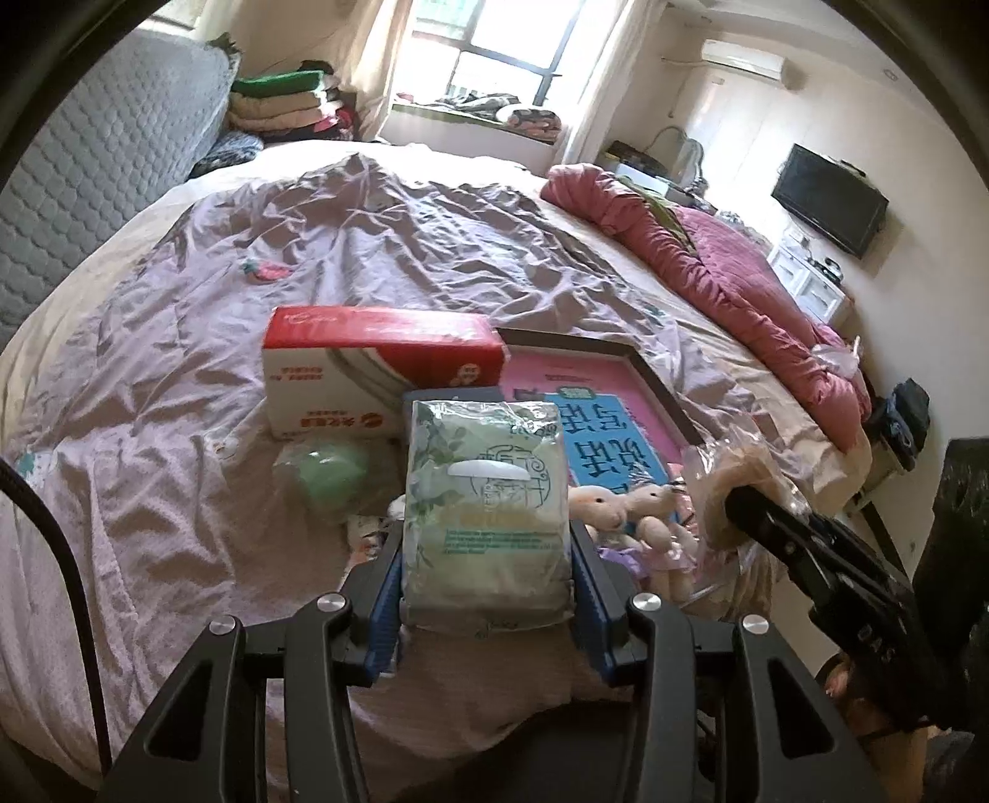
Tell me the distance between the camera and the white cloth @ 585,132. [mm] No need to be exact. 2272
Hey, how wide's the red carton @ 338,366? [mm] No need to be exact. 98
